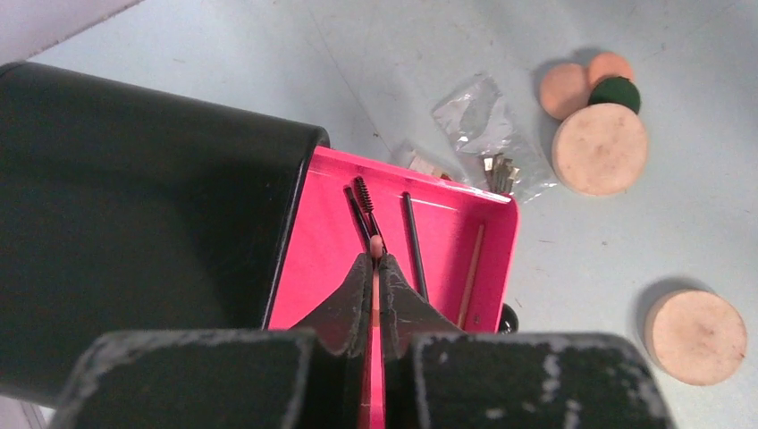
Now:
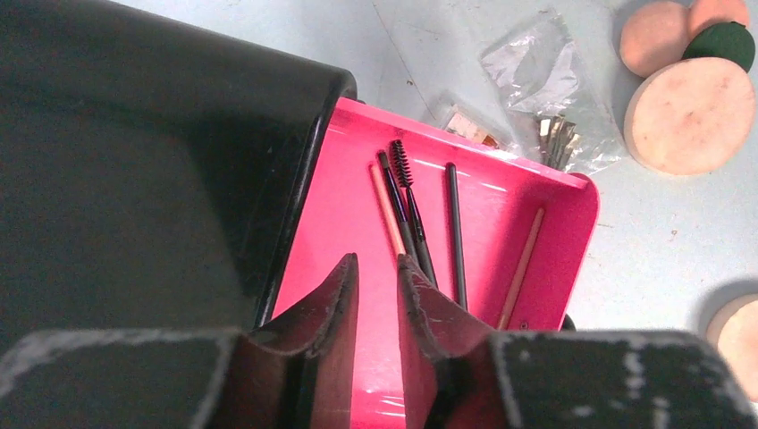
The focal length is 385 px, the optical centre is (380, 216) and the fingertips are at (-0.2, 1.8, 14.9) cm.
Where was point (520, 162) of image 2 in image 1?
[461, 187]
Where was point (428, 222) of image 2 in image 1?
[392, 240]
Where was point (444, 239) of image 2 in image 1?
[406, 254]
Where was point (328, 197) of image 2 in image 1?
[310, 224]
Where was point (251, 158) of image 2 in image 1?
[252, 191]
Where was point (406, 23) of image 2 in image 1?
[369, 88]
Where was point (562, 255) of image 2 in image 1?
[500, 261]
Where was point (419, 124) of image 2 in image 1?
[377, 163]
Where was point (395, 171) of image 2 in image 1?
[359, 200]
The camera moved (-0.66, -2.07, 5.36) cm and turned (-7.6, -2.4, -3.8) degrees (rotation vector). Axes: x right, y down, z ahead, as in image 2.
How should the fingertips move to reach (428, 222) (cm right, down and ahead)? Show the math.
Same point in image 1: (392, 240)
Lens distortion: small
Corrected for the turn = (392, 240) rotated by (7.6, 2.4, 3.8) degrees = (408, 190)
Disparity in y = 190 - 222 = -32 px
Pixels from centre = 190 - 216 = -26 px
Depth = (focal length * move down - pixels from centre * move ahead) / disparity = (385 * (-2.07) - (-26) * 5.36) / (-32) = (-796.95 - (-139.36)) / (-32) = -657.59 / (-32) = 20.5 cm
Right of the camera = (x - centre x) * depth / focal length = (428 - 380) * 20.5 / 385 = 2.6 cm
Down from the camera = (y - centre y) * depth / focal length = (222 - 216) * 20.5 / 385 = 0.3 cm
Offset = (right, down, depth) - fingertips = (2.6, 0.3, 20.5) - (-0.2, 1.8, 14.9) = (2.8, -1.5, 5.6) cm
Between the fingers? no
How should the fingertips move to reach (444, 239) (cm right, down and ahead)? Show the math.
Same point in image 1: (406, 254)
Lens distortion: small
Corrected for the turn = (406, 254) rotated by (7.6, 2.4, 3.8) degrees = (421, 205)
Disparity in y = 205 - 239 = -34 px
Pixels from centre = 205 - 216 = -11 px
Depth = (focal length * move down - pixels from centre * move ahead) / disparity = (385 * (-2.07) - (-11) * 5.36) / (-34) = (-796.95 - (-58.96)) / (-34) = -737.99 / (-34) = 21.7 cm
Right of the camera = (x - centre x) * depth / focal length = (444 - 380) * 21.7 / 385 = 3.6 cm
Down from the camera = (y - centre y) * depth / focal length = (239 - 216) * 21.7 / 385 = 1.3 cm
Offset = (right, down, depth) - fingertips = (3.6, 1.3, 21.7) - (-0.2, 1.8, 14.9) = (3.8, -0.5, 6.8) cm
Between the fingers? no
